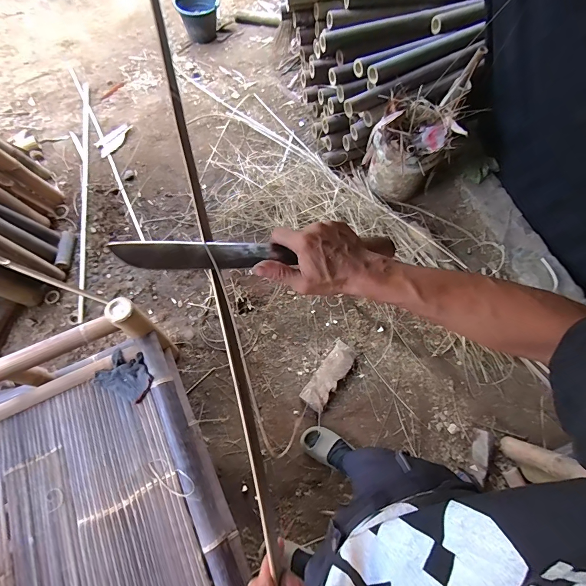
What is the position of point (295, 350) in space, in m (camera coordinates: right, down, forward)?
(0.012, 0.243, 1.433)

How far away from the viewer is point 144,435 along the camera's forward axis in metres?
0.98

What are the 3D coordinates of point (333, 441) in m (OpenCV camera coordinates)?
(0.149, 0.551, 1.252)

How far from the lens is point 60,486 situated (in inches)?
35.77

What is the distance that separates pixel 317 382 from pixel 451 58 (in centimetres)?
145.5

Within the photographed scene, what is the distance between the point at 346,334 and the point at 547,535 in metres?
1.23

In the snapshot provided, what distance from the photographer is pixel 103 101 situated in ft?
6.37

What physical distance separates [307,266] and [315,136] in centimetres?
161.6

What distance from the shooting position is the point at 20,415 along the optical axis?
1.00 meters

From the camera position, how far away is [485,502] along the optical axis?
0.29 m

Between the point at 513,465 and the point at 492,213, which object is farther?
the point at 492,213

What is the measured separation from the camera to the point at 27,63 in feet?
6.72

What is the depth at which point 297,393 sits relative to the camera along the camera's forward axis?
4.483 ft

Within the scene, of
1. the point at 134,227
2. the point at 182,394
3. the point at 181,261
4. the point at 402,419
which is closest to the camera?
the point at 181,261

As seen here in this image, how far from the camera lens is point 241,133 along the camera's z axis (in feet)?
6.12

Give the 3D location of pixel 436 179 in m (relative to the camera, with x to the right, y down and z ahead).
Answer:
(0.719, -0.567, 1.688)

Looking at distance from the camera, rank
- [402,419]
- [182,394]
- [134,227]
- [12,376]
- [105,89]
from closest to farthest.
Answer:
[12,376] → [182,394] → [402,419] → [134,227] → [105,89]

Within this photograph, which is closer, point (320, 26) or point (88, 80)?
point (320, 26)

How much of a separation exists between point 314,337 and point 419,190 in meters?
0.86

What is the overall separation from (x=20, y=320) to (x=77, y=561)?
3.279 feet

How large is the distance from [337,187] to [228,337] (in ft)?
2.84

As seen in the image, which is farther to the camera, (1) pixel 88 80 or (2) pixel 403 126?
(1) pixel 88 80

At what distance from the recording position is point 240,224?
5.412 feet
